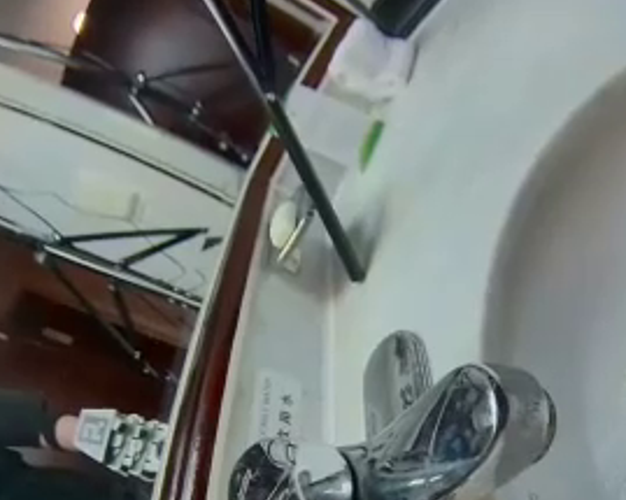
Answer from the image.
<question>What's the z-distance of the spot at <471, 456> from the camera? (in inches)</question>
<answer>approximately 3.1 in</answer>
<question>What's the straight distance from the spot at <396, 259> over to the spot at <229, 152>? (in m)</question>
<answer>approximately 0.593 m</answer>
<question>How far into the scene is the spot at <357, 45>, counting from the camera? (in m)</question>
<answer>approximately 0.573 m</answer>
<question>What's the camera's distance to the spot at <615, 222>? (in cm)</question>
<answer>approximately 21.7 cm</answer>
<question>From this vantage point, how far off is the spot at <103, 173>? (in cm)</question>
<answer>approximately 80.9 cm</answer>
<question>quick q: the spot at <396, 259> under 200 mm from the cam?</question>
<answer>no</answer>
